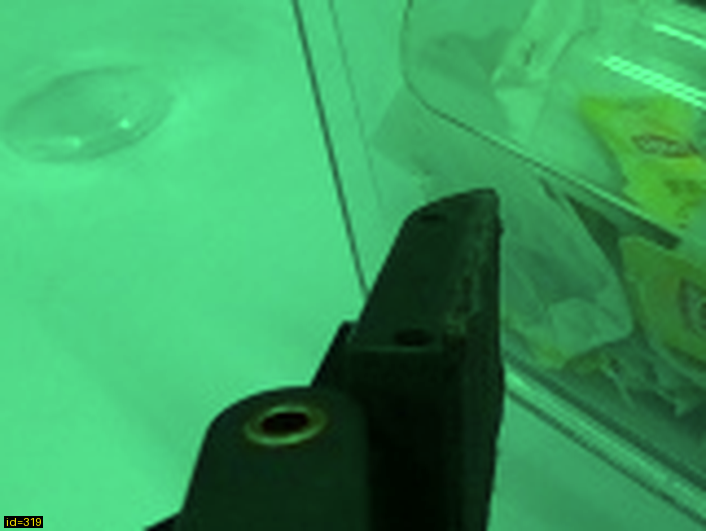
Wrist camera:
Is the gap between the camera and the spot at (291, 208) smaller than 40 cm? yes
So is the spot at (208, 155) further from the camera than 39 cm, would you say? no
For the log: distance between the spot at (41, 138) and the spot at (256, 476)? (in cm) 23.0
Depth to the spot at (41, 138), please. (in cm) 28.1
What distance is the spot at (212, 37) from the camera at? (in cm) 32.4
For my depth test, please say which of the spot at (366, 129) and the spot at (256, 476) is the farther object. spot at (366, 129)
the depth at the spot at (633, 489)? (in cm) 17.8
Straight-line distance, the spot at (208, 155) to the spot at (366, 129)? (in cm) 10.4
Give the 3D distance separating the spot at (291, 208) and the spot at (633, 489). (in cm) 11.9
